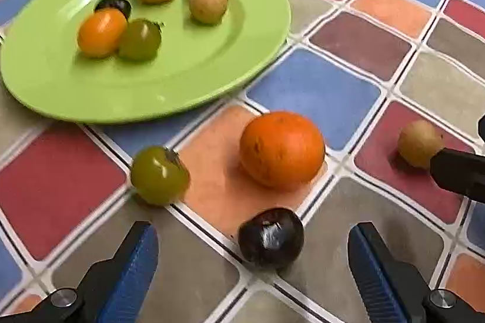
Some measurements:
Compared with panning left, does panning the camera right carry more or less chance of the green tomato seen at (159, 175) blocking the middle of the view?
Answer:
less
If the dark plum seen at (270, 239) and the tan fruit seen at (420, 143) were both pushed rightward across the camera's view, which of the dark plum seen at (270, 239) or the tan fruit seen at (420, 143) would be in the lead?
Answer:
the tan fruit
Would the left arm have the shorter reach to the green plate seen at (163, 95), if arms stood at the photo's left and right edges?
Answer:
yes
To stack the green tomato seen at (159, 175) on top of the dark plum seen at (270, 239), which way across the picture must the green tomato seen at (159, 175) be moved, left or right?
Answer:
right
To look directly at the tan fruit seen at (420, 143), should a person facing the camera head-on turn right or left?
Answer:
left
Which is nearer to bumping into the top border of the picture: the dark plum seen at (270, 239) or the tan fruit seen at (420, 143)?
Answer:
the tan fruit
